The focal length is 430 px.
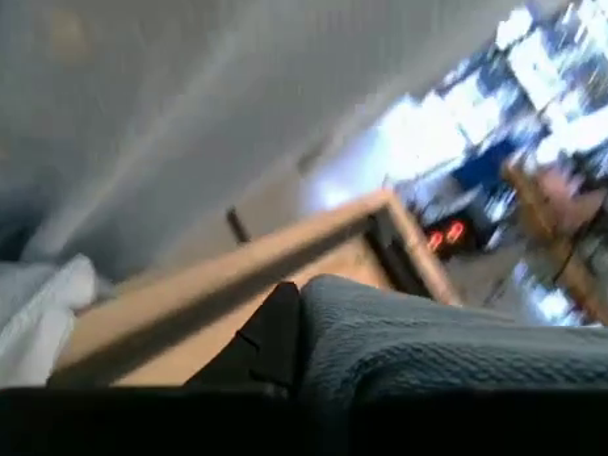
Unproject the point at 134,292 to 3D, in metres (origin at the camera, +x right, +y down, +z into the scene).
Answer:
(-0.115, 0.043, 0.277)

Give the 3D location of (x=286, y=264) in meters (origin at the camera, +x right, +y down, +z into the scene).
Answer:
(-0.018, 0.037, 0.430)

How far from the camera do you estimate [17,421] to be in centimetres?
3.3

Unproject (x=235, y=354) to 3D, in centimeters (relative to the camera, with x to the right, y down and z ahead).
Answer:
(-1.1, 2.0, 6.6)

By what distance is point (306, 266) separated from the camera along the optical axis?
18.01 inches

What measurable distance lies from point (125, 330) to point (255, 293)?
13.6 centimetres

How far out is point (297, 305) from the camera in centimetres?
9.1

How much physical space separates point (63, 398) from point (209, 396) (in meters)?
0.012

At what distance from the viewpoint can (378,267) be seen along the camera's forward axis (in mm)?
583

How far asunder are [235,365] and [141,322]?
0.233 meters

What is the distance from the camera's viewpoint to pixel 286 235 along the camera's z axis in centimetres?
45.8

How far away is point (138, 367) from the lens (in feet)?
0.833

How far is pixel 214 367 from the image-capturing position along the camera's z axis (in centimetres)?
6.2

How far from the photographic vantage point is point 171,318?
29.1 centimetres

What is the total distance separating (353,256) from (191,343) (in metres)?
0.290

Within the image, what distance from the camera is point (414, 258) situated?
0.647m
